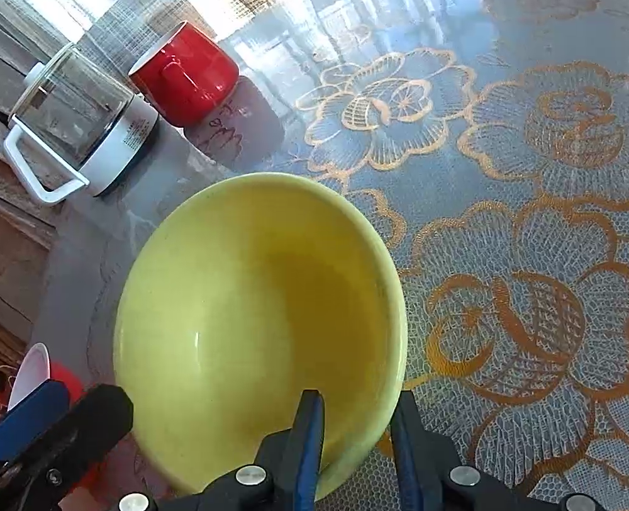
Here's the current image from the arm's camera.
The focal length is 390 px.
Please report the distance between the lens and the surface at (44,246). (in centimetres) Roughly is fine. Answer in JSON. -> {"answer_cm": 101}
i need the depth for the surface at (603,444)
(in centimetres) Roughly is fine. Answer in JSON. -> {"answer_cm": 8}
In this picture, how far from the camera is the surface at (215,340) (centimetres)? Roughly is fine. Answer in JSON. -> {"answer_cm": 15}
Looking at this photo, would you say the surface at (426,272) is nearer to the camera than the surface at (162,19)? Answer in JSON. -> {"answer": true}
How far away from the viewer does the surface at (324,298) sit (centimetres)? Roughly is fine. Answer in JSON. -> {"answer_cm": 14}
